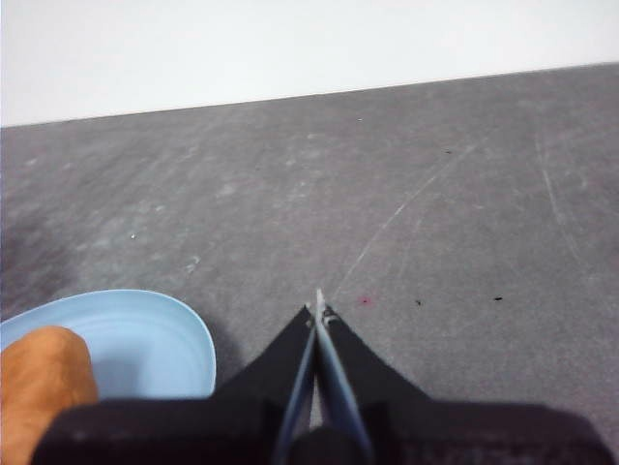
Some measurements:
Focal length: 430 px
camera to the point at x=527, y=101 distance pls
~59.4 cm

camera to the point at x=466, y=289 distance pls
~30.8 cm

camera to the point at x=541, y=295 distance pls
~29.3 cm

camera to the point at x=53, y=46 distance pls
~76.5 cm

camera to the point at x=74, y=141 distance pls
~70.7 cm

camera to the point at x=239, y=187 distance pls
~49.1 cm

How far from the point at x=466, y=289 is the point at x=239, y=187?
~28.1 cm

